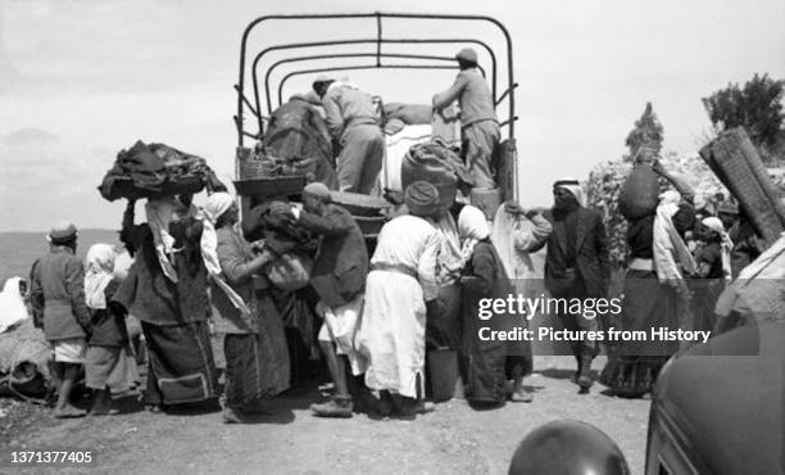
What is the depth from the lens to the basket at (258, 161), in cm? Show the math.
Edges: (236, 163), (275, 163)
Real size across the line of sight ≈ 32.9 cm
Apparent size = 275 - 236 = 39 px
Focal length ≈ 800 px
Depth = focal length · real size / apparent size = 800 · 32.9 / 39 = 674.9 cm
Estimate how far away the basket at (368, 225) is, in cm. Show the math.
Edges: (354, 218), (387, 219)
Real size across the line of sight ≈ 30.3 cm
Apparent size = √((387 - 354)² + (219 - 218)²) = 33 px
Depth = focal length · real size / apparent size = 800 · 30.3 / 33 = 734.5 cm
